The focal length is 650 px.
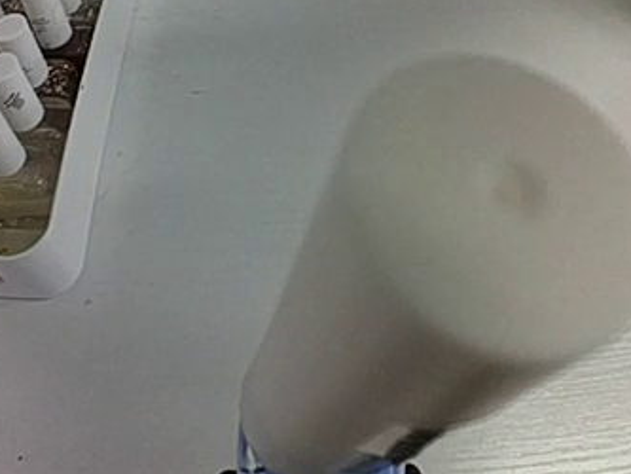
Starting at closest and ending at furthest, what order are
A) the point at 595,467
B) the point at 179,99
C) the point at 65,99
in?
the point at 595,467 → the point at 65,99 → the point at 179,99

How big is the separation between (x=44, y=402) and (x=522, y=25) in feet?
0.942

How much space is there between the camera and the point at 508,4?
0.321 m

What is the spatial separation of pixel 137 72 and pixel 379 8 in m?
0.128

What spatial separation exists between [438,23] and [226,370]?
20.1 cm

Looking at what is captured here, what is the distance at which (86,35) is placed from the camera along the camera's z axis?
0.263m

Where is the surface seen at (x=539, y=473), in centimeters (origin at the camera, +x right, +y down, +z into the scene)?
(7.9, 8.6, 21.3)

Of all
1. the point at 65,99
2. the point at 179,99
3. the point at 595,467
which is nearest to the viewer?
the point at 595,467

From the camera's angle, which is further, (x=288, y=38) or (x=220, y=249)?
(x=288, y=38)

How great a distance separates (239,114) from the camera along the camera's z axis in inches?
11.28

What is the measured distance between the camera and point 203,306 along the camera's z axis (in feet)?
0.803

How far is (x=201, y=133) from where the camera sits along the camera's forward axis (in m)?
0.282

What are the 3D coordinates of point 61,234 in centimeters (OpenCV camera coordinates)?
(-9.4, 0.0, 22.8)

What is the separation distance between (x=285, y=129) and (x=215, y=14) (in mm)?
85

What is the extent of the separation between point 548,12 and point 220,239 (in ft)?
0.701

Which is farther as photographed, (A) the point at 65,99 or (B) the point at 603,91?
(B) the point at 603,91

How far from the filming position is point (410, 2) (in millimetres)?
321

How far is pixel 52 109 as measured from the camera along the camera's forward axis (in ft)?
0.798

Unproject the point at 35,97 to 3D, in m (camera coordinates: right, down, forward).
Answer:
(-0.109, -0.052, 0.231)

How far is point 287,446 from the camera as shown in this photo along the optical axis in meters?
0.063

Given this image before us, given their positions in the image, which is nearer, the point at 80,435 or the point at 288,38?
the point at 80,435

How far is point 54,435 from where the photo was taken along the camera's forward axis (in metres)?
0.220

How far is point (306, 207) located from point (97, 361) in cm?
10.3
